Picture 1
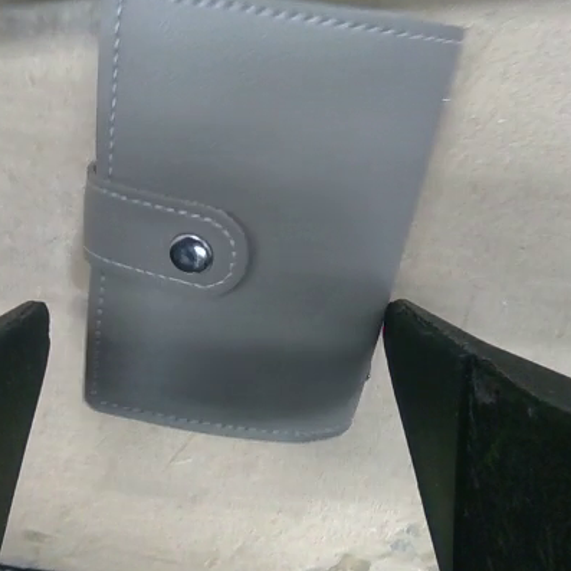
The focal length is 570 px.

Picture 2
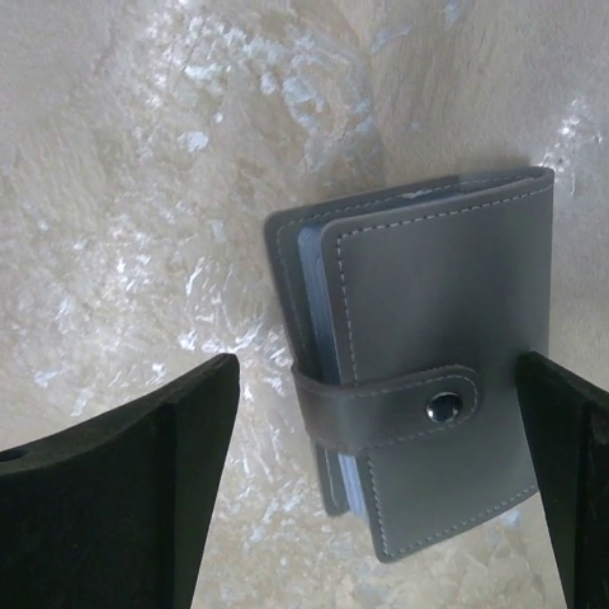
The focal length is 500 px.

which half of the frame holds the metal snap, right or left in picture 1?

left

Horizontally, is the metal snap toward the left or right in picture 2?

right

